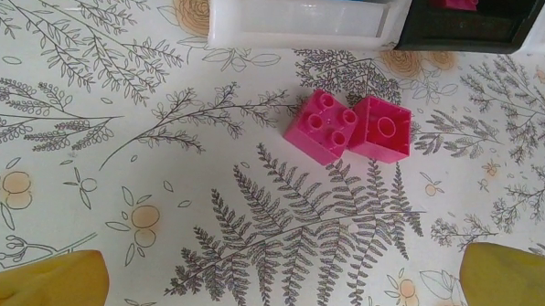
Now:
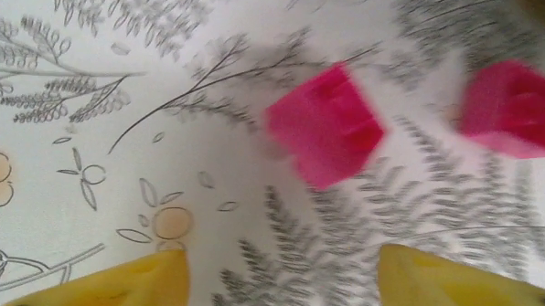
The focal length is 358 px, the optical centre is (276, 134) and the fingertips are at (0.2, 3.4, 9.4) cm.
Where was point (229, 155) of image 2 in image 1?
[184, 169]
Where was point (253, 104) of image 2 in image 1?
[199, 134]
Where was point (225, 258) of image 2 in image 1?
[184, 240]
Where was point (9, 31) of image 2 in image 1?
[30, 91]
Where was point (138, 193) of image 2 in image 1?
[121, 196]
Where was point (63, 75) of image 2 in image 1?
[67, 119]
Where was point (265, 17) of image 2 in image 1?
[206, 77]
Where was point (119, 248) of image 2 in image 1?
[107, 235]
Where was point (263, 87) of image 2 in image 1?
[206, 122]
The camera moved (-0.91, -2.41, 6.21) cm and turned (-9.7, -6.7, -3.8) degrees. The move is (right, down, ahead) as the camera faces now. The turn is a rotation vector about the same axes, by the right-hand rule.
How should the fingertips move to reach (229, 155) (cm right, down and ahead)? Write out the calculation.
Match in image 1: (184, 169)
Lens distortion: small
Corrected for the turn = (184, 169) rotated by (9.7, 6.7, 3.8) degrees = (228, 103)
Parallax in y = 103 − 155 = -52 px
Pixels from centre = 103 − 134 = -31 px
Depth = (focal length × move down − pixels from centre × move ahead) ÷ parallax = (358 × (-2.41) − (-31) × 6.21) ÷ (-52) = (-862.78 − (-192.51)) ÷ (-52) = -670.27 ÷ (-52) = 12.9 cm
Right of the camera = (x − centre x) × depth ÷ focal length = (229 − 276) × 12.9 ÷ 358 = -1.7 cm
Down from the camera = (y − centre y) × depth ÷ focal length = (155 − 134) × 12.9 ÷ 358 = 0.8 cm
Offset = (right, down, depth) − fingertips = (-1.7, 0.8, 12.9) − (0.2, 3.4, 9.4) = (-1.9, -2.6, 3.5) cm
Would the fingertips close on that exact spot? no
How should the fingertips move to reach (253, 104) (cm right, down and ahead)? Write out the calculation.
Match in image 1: (199, 134)
Lens distortion: small
Corrected for the turn = (199, 134) rotated by (9.7, 6.7, 3.8) degrees = (243, 70)
Parallax in y = 70 − 104 = -34 px
Pixels from centre = 70 − 134 = -64 px
Depth = (focal length × move down − pixels from centre × move ahead) ÷ parallax = (358 × (-2.41) − (-64) × 6.21) ÷ (-34) = (-862.78 − (-397.44)) ÷ (-34) = -465.34 ÷ (-34) = 13.7 cm
Right of the camera = (x − centre x) × depth ÷ focal length = (253 − 276) × 13.7 ÷ 358 = -0.9 cm
Down from the camera = (y − centre y) × depth ÷ focal length = (104 − 134) × 13.7 ÷ 358 = -1.1 cm
Offset = (right, down, depth) − fingertips = (-0.9, -1.1, 13.7) − (0.2, 3.4, 9.4) = (-1.1, -4.5, 4.3) cm
Would the fingertips close on that exact spot? no
